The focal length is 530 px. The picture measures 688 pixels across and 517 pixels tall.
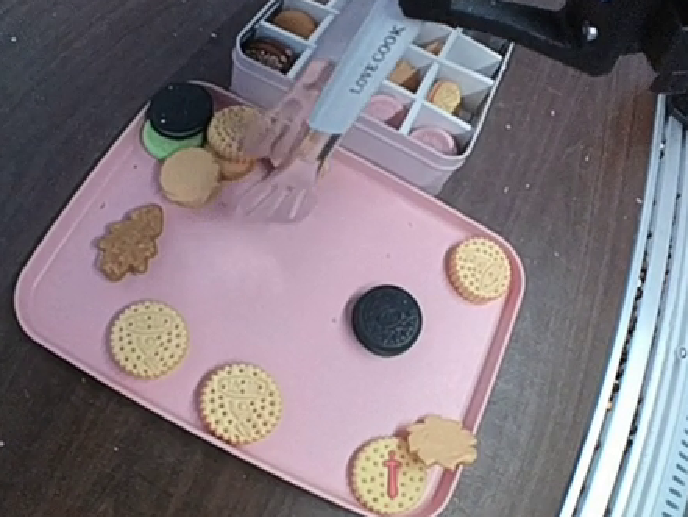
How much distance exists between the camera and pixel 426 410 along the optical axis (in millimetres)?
328

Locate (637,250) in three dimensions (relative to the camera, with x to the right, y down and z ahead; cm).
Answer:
(26.8, -1.2, 43.2)

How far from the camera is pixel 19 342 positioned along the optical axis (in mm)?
288

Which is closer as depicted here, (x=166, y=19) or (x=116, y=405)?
(x=116, y=405)

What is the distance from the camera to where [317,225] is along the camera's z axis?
0.360 metres

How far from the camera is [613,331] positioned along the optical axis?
15.42 inches

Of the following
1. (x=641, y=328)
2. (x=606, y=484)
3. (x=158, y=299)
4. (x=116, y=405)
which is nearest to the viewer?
(x=116, y=405)

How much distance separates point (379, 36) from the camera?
0.170 meters

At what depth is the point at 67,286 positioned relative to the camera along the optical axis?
1.001 ft

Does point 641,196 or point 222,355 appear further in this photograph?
point 641,196

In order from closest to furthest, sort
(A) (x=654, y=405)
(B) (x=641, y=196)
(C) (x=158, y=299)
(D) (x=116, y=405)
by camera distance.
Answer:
(D) (x=116, y=405) < (C) (x=158, y=299) < (A) (x=654, y=405) < (B) (x=641, y=196)

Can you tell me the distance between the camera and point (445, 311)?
359 mm

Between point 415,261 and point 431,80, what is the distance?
0.456 feet

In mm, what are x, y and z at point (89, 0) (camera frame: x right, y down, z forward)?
(-228, -237, 403)

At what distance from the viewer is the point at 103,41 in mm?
388

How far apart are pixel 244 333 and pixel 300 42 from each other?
210 mm

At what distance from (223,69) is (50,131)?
144mm

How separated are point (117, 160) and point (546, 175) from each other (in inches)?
13.64

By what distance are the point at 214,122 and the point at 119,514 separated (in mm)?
261

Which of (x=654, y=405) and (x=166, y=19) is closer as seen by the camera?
(x=654, y=405)

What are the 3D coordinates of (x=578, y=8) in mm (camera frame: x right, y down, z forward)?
(77, -85, 152)

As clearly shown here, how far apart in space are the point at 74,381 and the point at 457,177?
12.42 inches

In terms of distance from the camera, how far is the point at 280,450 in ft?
0.977
